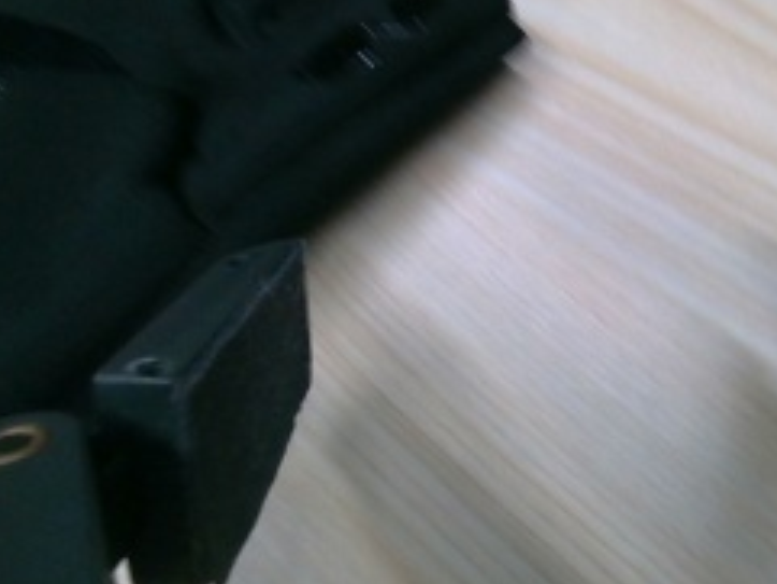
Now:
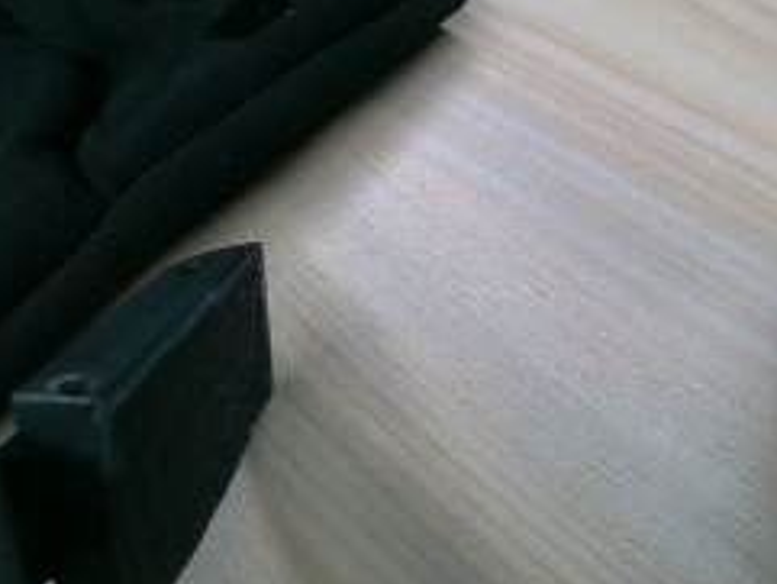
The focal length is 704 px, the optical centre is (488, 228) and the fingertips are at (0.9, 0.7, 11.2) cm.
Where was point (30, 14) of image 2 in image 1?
[129, 55]
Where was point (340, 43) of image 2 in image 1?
[414, 82]
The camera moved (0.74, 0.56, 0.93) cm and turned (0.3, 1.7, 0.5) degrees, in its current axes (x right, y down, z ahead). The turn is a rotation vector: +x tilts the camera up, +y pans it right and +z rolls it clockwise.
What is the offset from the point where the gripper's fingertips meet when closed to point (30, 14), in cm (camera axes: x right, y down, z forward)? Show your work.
In image 1: (129, 55)
Lens distortion: small
Without the rotation = (129, 55) rotated by (-0.3, -1.7, -0.5) degrees = (101, 59)
Disparity in x = 101 - 30 = 71 px
Pixels from centre = 101 - 488 = -387 px
Depth = (focal length · move right - pixels from centre · move ahead) / disparity = (704 · 0.74 - (-387) · 0.93) / 71 = (520.96 - (-359.91)) / 71 = 880.87 / 71 = 12.4 cm
Right of the camera = (x - centre x) · depth / focal length = (30 - 488) · 12.4 / 704 = -8.1 cm
Down from the camera = (y - centre y) · depth / focal length = (14 - 228) · 12.4 / 704 = -3.8 cm
Offset = (right, down, depth) - fingertips = (-8.1, -3.8, 12.4) - (0.9, 0.7, 11.2) = (-9.0, -4.5, 1.2) cm
Would the fingertips close on that exact spot? no
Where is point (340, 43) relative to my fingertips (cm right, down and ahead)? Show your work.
In image 1: (414, 82)
Lens distortion: small
Without the rotation = (414, 82) rotated by (-0.3, -1.7, -0.5) degrees = (392, 86)
Disparity in x = 392 - 340 = 52 px
Pixels from centre = 392 - 488 = -96 px
Depth = (focal length · move right - pixels from centre · move ahead) / disparity = (704 · 0.74 - (-96) · 0.93) / 52 = (520.96 - (-89.28)) / 52 = 610.24 / 52 = 11.7 cm
Right of the camera = (x - centre x) · depth / focal length = (340 - 488) · 11.7 / 704 = -2.5 cm
Down from the camera = (y - centre y) · depth / focal length = (43 - 228) · 11.7 / 704 = -3.1 cm
Offset = (right, down, depth) - fingertips = (-2.5, -3.1, 11.7) - (0.9, 0.7, 11.2) = (-3.4, -3.8, 0.5) cm
Would the fingertips close on that exact spot? no
